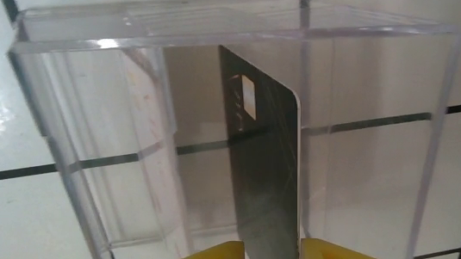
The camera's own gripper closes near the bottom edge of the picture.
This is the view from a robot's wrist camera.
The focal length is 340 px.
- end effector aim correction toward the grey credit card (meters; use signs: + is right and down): (-0.003, -0.036)
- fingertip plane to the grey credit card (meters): 0.017
